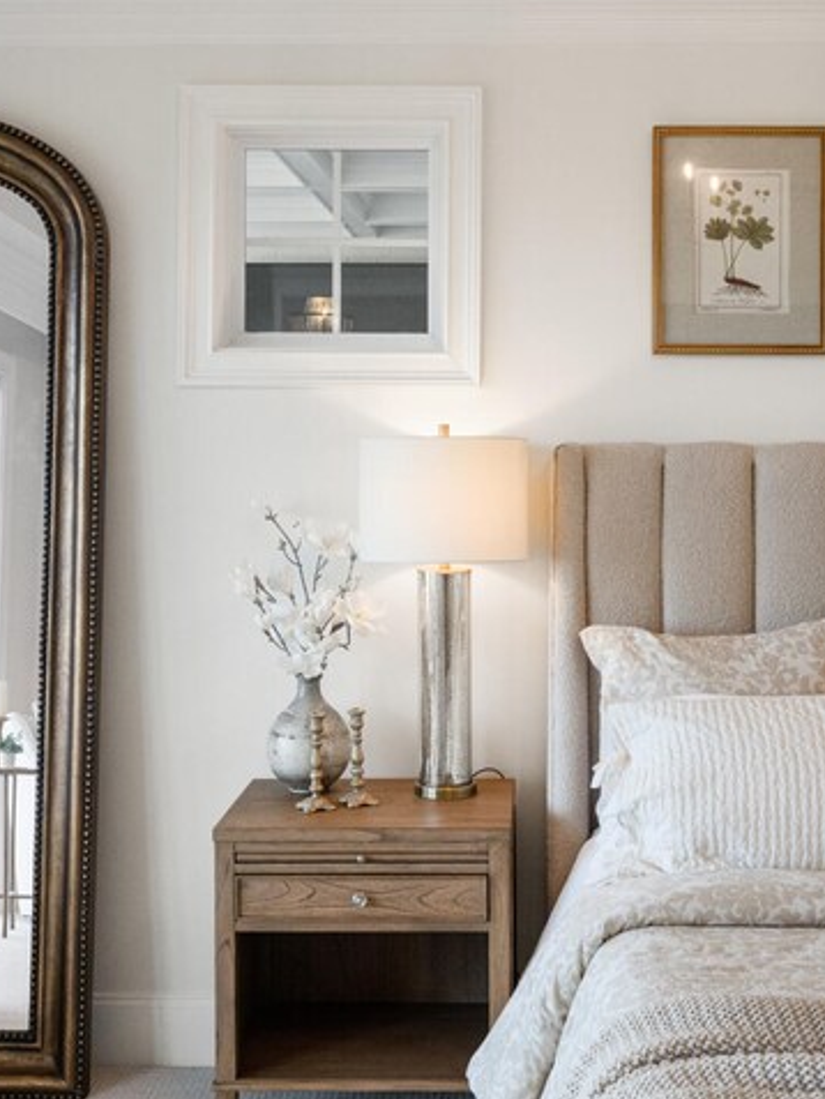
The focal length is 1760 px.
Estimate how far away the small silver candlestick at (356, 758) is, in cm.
380.1
